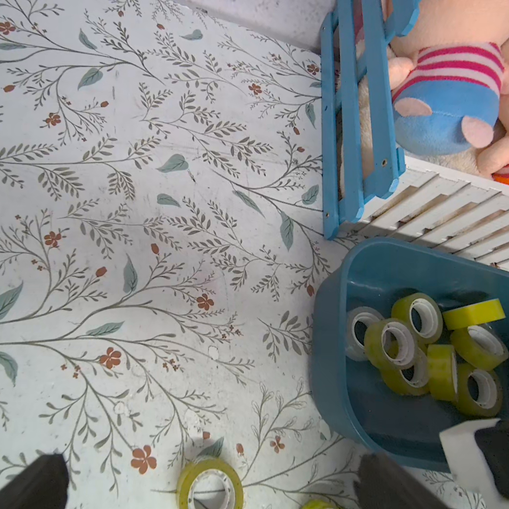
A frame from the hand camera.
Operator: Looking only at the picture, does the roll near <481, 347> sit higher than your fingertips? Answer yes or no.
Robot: Yes.
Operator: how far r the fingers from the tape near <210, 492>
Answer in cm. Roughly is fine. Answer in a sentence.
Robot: The gap from the gripper tips to the tape near <210, 492> is around 18 centimetres.
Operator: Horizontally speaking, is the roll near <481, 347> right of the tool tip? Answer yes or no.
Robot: Yes
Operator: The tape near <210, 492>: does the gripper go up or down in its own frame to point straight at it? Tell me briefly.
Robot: Move down.
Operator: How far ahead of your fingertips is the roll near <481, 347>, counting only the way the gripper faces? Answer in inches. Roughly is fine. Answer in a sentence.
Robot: The gripper's remaining advance to be level with the roll near <481, 347> is 8 inches.
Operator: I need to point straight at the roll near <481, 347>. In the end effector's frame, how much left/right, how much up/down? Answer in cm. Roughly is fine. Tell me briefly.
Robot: Go 26 centimetres to the right and 11 centimetres down.
